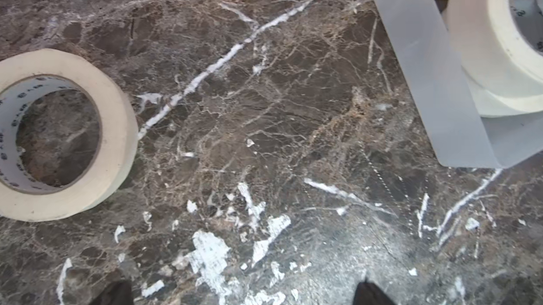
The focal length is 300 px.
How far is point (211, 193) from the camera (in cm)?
25.0
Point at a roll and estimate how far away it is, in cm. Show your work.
Pixel: (33, 74)
Endpoints: (18, 55), (71, 214)
Size in pixels = √((71 - 18)² + (214 - 55)²) = 168 px
Physical size ≈ 11.2 cm
Depth = focal length × physical size / size in pixels = 300 × 11.2 / 168 = 20.0 cm
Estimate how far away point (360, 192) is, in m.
0.265
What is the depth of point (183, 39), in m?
0.259
